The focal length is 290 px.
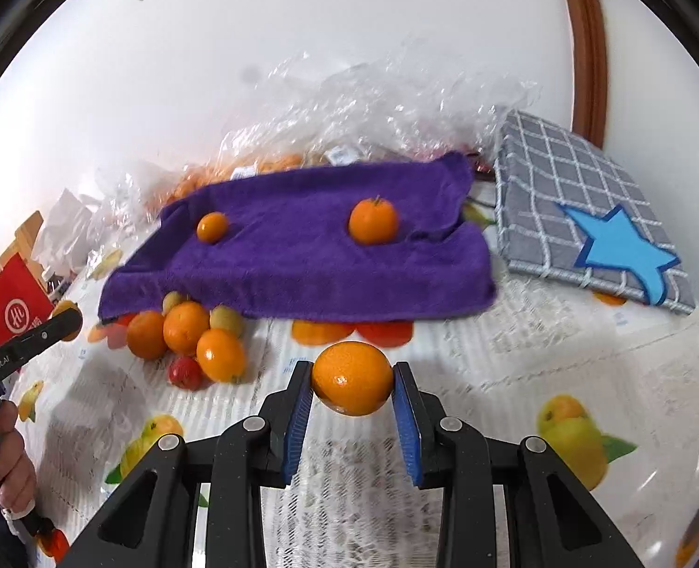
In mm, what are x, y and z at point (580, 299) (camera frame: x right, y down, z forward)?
(183, 10, 172)

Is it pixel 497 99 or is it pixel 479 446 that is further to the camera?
pixel 497 99

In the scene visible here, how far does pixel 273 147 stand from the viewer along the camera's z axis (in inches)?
16.10

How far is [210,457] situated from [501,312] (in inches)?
7.44

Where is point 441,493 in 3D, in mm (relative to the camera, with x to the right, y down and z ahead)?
(43, 97, 102)

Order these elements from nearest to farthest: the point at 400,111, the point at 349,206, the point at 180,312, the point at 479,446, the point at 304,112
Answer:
1. the point at 479,446
2. the point at 180,312
3. the point at 349,206
4. the point at 400,111
5. the point at 304,112

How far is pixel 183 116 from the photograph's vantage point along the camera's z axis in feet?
1.384

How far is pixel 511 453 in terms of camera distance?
0.209ft

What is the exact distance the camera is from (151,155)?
46.6 cm

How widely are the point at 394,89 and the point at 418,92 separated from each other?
0.043 meters

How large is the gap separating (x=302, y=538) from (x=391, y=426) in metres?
0.075

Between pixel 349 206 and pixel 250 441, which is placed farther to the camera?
pixel 349 206

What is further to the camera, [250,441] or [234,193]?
[234,193]

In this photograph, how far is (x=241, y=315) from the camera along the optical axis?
7.74 inches

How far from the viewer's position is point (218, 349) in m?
0.157

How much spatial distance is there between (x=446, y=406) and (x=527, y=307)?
0.325 ft

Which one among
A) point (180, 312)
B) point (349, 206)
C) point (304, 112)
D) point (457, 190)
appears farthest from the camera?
point (304, 112)

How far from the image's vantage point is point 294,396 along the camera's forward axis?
0.090 meters

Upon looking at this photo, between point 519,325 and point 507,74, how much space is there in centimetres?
48.9

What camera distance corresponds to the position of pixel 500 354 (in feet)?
0.511

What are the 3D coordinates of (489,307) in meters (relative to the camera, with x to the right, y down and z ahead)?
(0.099, 0.016, 0.185)

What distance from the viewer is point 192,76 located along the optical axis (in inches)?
14.66

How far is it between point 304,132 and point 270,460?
0.445m
